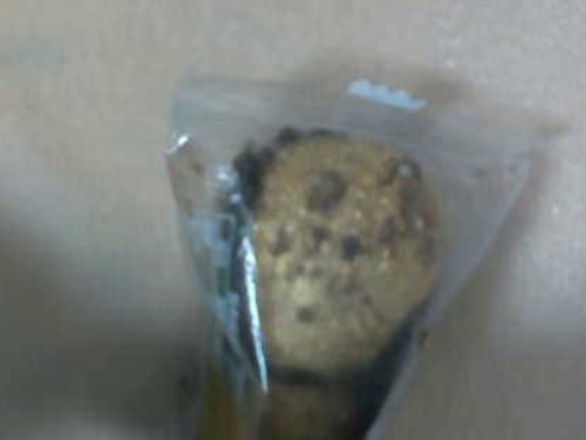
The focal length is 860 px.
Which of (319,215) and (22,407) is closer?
(319,215)

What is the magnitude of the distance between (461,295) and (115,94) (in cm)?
7.0

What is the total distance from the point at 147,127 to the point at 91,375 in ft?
0.156

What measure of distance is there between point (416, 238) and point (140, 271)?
0.178 ft

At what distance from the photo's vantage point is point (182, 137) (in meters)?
0.145

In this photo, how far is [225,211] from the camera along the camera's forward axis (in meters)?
0.124

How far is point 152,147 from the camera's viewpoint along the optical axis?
148 mm

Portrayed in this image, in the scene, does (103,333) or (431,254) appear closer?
(431,254)

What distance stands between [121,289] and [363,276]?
2.08 inches

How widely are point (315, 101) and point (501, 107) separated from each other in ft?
0.102

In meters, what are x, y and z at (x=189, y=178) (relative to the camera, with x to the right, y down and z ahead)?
(-0.017, -0.007, 0.144)

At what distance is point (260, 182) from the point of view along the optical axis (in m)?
0.121

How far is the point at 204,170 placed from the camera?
143 millimetres

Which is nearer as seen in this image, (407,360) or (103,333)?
(407,360)

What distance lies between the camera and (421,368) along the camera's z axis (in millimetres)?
160

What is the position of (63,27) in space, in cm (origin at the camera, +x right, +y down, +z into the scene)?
(-3.8, -3.2, 14.3)

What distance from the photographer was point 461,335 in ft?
0.518

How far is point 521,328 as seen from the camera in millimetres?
158

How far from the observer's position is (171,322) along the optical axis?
0.513 feet

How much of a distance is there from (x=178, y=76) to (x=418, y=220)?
4.9cm

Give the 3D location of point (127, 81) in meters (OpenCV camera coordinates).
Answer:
(-0.028, -0.023, 0.146)
